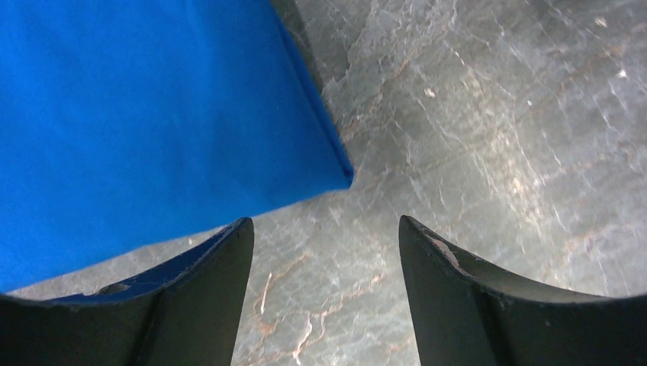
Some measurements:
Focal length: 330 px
Checking alignment with the blue cloth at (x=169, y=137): does the arm go left or right? Answer: left
How far forward, along the gripper's axis, is the blue cloth from the tips of the jaws? I need it in inches. Digits only. Answer: 1.7
